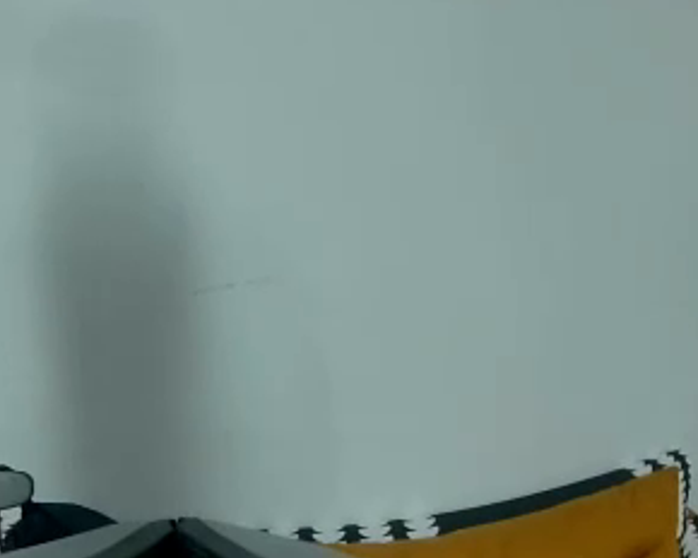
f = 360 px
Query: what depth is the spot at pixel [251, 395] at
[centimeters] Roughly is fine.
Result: 46 cm
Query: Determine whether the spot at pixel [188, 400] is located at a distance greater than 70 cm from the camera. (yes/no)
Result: No
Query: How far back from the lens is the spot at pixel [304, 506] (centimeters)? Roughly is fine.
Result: 47 cm
